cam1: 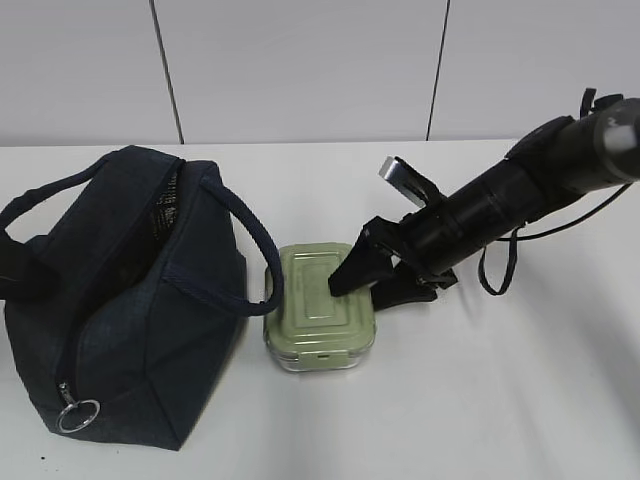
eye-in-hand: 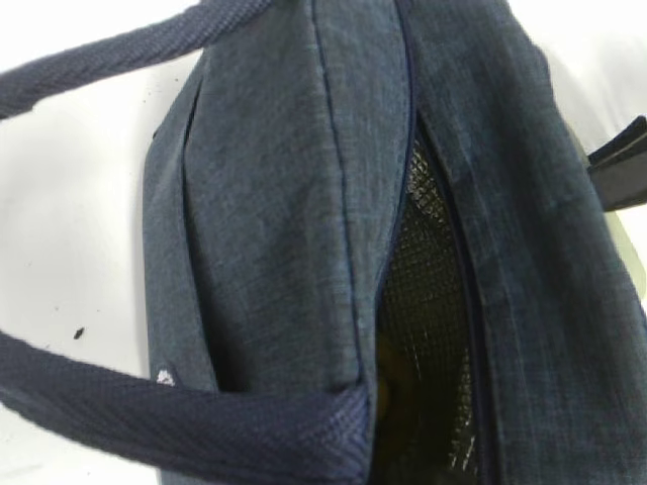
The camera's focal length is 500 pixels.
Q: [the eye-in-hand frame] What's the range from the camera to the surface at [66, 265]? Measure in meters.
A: 0.256 m
